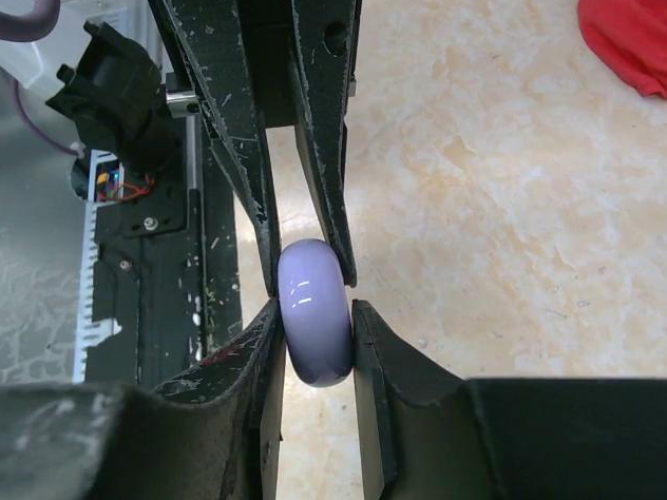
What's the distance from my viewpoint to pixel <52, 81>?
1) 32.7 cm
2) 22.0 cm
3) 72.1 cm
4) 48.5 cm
1
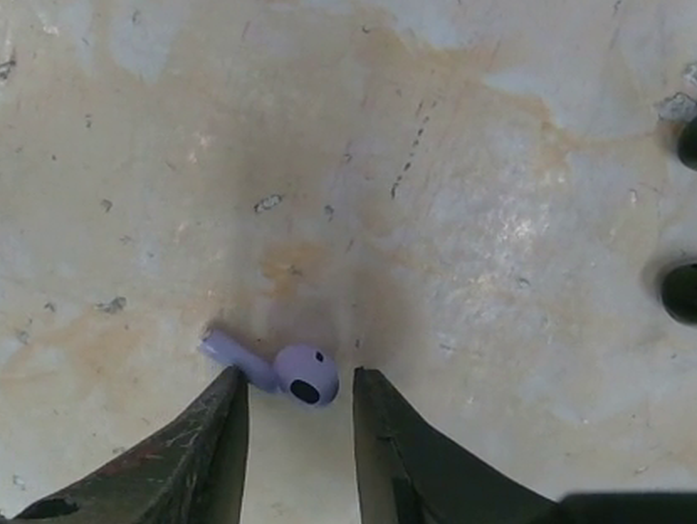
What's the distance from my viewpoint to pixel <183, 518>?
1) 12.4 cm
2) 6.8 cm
2
